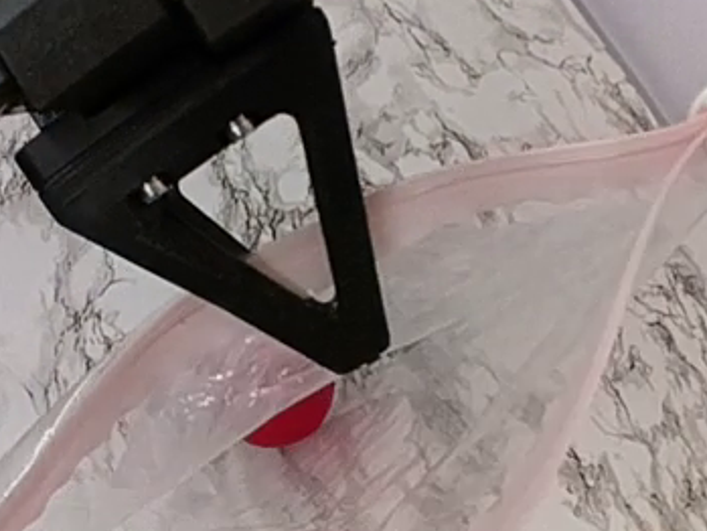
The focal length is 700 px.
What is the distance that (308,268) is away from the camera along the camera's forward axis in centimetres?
15.9

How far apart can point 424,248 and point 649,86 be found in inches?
22.35

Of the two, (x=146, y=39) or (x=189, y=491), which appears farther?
(x=189, y=491)

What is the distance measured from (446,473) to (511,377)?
0.080 metres

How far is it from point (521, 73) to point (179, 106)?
0.541 meters

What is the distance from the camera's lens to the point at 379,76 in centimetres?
58.8

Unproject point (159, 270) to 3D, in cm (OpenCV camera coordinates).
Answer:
(-4.1, 0.1, 14.2)

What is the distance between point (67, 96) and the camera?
0.103 metres

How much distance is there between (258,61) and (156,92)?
2.0 cm

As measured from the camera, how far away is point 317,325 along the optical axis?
0.514 ft

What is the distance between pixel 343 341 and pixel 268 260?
0.025 m

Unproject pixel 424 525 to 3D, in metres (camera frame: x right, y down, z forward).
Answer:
(0.041, 0.154, 0.392)

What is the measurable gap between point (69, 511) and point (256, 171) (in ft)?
0.908

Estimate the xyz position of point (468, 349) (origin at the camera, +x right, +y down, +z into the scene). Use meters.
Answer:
(0.076, 0.056, 0.456)

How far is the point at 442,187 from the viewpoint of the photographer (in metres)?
0.151

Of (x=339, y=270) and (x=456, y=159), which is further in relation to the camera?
(x=456, y=159)

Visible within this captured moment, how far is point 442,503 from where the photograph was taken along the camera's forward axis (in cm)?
40.1

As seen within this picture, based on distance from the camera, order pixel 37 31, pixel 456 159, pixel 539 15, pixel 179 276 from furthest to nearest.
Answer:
pixel 539 15 → pixel 456 159 → pixel 179 276 → pixel 37 31

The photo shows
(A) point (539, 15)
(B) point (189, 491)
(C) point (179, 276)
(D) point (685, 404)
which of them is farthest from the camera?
(A) point (539, 15)

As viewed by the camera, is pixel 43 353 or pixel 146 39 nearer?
pixel 146 39

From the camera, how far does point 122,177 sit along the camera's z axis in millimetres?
127

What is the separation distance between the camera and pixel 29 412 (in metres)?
0.401

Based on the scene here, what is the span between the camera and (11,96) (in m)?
0.102
